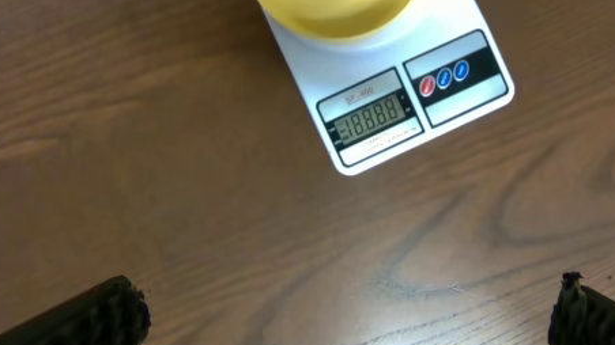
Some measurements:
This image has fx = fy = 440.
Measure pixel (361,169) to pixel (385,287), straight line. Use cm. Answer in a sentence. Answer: They're about 9.4 centimeters apart.
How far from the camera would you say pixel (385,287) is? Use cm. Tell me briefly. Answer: Depth: 34.2 centimeters.
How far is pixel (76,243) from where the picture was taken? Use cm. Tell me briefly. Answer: Maybe 37.3 centimeters.
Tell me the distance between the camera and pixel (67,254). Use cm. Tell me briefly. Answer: 37.3 centimeters.
